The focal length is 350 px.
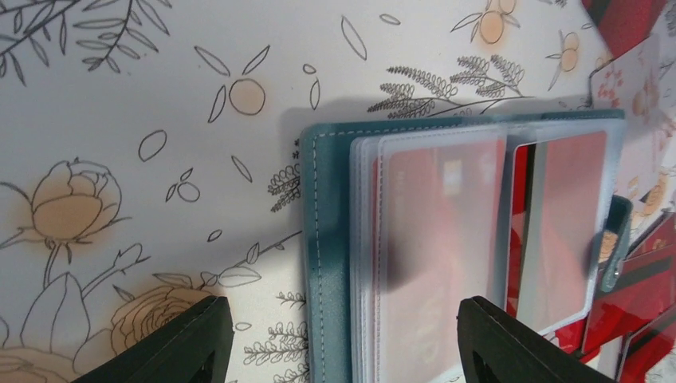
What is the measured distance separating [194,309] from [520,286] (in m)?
0.121

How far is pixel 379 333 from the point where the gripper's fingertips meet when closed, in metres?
0.021

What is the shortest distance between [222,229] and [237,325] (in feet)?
0.099

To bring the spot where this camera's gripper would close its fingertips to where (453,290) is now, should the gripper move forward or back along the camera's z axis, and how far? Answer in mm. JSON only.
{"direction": "forward", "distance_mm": 25}

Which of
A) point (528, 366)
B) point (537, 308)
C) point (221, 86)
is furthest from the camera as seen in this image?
point (537, 308)

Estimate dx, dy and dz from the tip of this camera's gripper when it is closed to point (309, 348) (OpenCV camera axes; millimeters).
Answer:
(-12, 17, 18)

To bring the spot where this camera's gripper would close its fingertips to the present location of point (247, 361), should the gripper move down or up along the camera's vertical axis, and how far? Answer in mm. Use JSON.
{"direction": "down", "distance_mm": 18}

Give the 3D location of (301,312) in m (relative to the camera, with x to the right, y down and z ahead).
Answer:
(-0.012, 0.039, 0.110)

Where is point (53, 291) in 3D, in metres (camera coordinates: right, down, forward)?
(-0.066, 0.023, 0.078)

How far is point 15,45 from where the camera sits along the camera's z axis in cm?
6.7

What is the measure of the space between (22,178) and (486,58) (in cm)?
13.6

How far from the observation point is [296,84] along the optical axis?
0.093m

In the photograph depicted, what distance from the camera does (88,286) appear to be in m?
0.081

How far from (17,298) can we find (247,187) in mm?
55

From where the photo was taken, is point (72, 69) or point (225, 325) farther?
point (225, 325)

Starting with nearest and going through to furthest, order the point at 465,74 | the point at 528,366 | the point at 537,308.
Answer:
the point at 528,366
the point at 465,74
the point at 537,308

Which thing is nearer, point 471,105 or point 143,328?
point 143,328

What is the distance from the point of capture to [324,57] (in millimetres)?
95

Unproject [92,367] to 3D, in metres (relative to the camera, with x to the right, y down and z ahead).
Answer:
(-0.062, 0.044, 0.086)

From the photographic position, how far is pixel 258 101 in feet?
0.294

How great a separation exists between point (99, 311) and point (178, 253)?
22mm

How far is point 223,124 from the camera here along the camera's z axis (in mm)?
87

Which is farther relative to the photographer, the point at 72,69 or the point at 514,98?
the point at 514,98

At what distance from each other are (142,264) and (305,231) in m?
0.043

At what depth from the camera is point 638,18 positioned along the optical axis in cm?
15.6

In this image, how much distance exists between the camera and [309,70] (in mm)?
94

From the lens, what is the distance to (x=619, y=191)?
0.594 ft
